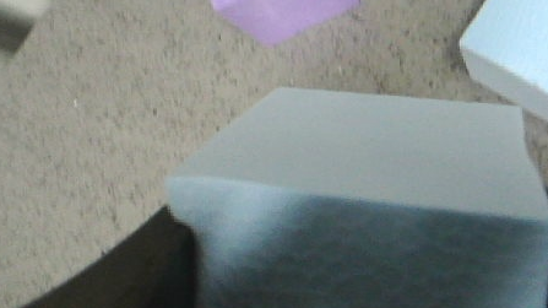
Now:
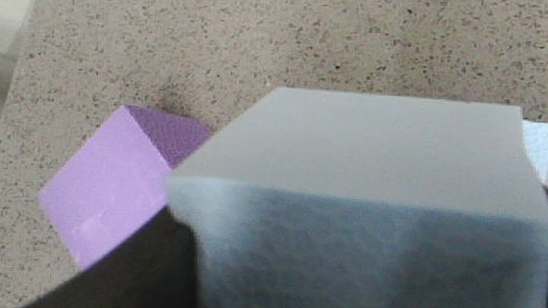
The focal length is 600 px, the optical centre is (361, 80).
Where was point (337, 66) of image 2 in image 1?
out of view
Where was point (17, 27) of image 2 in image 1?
out of view
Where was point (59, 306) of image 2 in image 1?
on the gripper
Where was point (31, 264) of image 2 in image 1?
out of view
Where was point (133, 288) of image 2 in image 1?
on the gripper
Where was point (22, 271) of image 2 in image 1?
out of view
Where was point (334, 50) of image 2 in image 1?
out of view
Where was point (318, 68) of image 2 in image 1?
out of view
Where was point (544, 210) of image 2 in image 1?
on the gripper
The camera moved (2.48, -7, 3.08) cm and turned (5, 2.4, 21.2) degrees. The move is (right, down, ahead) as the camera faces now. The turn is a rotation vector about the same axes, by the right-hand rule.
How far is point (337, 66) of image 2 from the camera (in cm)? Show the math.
Same point in image 1: out of view, so can't triangulate
Depth by eye ≈ 30.5 cm
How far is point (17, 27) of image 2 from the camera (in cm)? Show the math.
Same point in image 1: out of view, so can't triangulate
Depth by eye ≈ 40.0 cm
